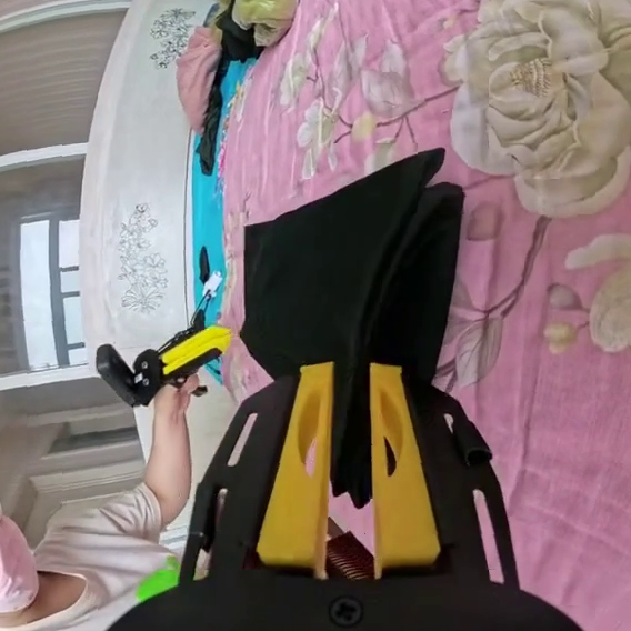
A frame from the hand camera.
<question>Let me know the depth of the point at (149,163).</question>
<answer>Estimated at 114.2 cm.</answer>
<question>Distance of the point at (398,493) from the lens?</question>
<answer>6.4 cm or so.</answer>
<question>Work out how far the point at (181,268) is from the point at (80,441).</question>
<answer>I'd say 278.7 cm.</answer>
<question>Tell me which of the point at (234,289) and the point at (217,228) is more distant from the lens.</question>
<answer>The farther one is the point at (217,228).</answer>
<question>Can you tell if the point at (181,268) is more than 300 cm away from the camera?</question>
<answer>nope</answer>
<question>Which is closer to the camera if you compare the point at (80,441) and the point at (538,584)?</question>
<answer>The point at (538,584), I think.</answer>
